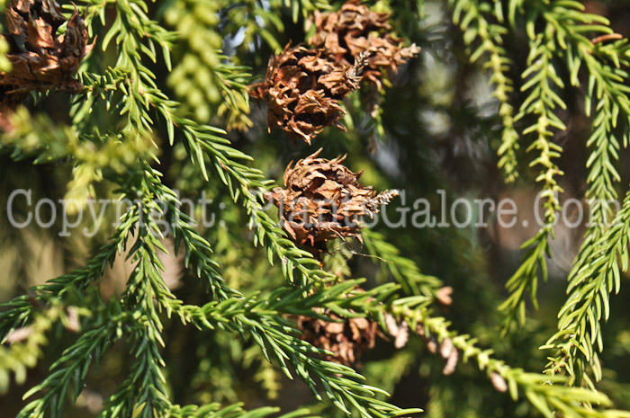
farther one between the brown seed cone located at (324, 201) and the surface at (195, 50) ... the brown seed cone located at (324, 201)
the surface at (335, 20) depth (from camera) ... 147 mm
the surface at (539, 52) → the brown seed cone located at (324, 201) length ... 75 mm
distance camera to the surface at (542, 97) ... 159 mm
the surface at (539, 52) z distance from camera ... 162 mm
